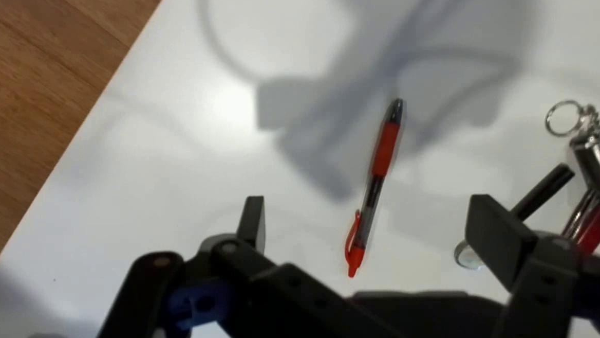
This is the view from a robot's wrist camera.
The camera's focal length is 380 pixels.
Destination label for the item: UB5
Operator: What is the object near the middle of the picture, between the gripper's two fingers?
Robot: A pen
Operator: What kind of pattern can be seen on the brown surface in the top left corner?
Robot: It has a wood grain pattern.
Operator: If you stretched a string from the red pen at (375, 188) straight to the black stick at (545, 188), how long would it be in centimeters?
Robot: 13.7 centimeters
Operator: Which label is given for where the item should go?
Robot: The item should go to UB5.
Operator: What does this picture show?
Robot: A black gripper is above a white surface with a red and black pen and some metallic items at the right, with brown wood in the top left corner.
